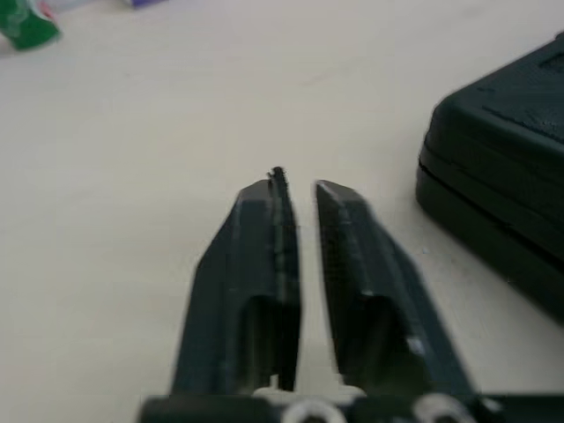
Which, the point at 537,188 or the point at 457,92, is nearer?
the point at 537,188

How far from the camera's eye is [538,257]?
12.1 cm

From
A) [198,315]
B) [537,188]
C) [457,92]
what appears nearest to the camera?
[198,315]

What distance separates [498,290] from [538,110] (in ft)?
0.23

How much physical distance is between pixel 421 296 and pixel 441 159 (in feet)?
0.33

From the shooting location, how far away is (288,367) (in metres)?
0.07

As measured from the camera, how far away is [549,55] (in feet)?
0.49

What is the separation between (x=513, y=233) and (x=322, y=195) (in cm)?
8.8

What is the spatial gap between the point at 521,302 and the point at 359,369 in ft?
0.32

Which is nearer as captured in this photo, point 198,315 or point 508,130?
point 198,315

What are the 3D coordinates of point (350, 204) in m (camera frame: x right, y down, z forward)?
(0.014, -0.002, 0.073)

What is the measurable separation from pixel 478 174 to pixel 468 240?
0.03 metres

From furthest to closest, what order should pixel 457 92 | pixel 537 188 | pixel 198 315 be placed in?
pixel 457 92 → pixel 537 188 → pixel 198 315

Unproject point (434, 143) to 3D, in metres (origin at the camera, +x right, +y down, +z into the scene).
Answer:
(0.065, -0.029, 0.147)

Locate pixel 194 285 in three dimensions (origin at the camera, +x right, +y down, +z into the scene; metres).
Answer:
(-0.016, 0.014, 0.063)

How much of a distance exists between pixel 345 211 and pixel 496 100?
0.10 metres

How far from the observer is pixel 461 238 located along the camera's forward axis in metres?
0.15

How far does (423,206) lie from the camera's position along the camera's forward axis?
16.6 cm

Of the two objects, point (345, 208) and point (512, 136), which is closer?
point (345, 208)

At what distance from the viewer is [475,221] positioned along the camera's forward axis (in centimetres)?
14.0

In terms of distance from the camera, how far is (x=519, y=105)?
0.413 feet

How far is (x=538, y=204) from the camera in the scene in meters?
0.12

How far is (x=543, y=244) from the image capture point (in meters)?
0.12
